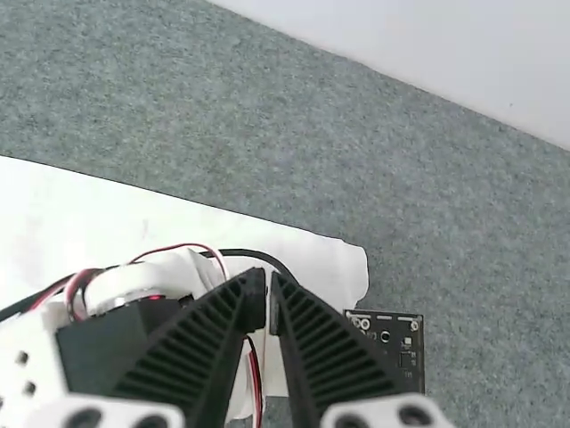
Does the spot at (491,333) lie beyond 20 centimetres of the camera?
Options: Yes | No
Yes
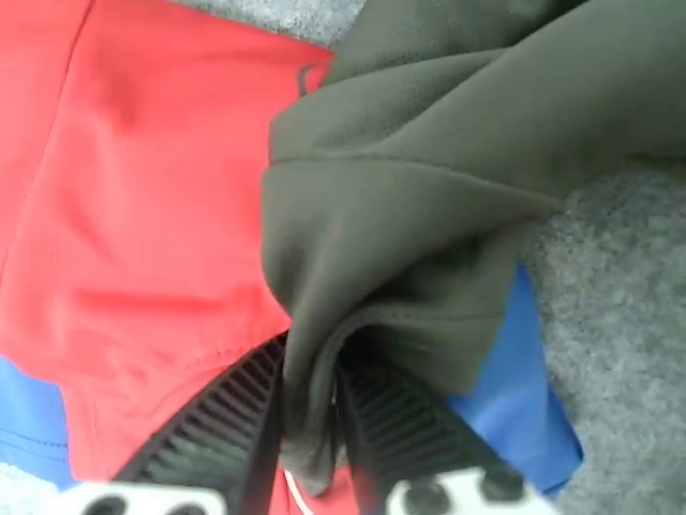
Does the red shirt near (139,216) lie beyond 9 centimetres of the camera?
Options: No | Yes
Yes
